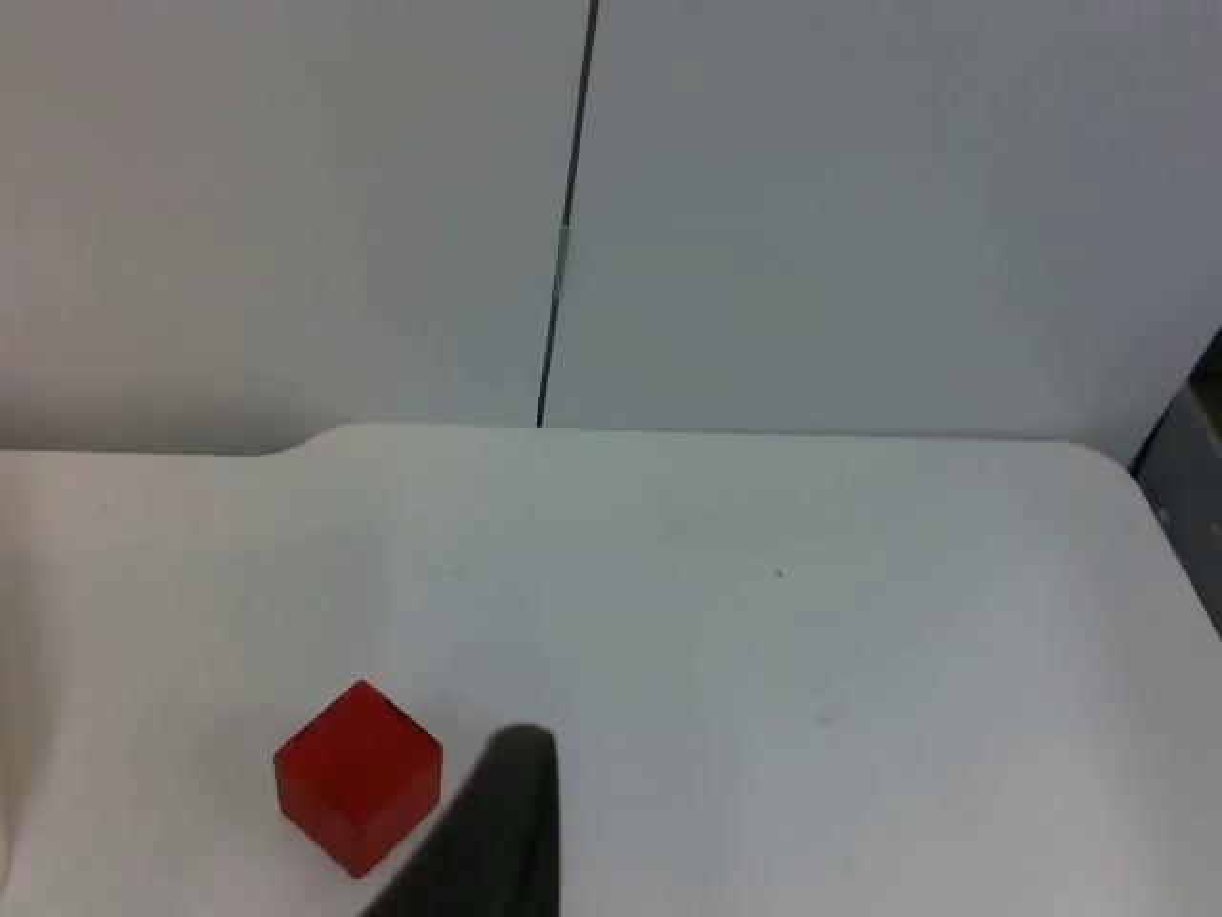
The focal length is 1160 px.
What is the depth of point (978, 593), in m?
0.66
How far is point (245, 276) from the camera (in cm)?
58.9
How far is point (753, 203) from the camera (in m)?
0.59
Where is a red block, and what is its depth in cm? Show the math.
Position in the image: (358, 774)
Endpoints: (304, 831), (413, 721)
Span in pixels = sqrt((413 - 304)^2 + (831 - 721)^2) = 155 px
Real span: about 6.5 cm
Distance from the camera = focal length * real span / span in pixels = 1160 * 6.5 / 155 = 48.6 cm
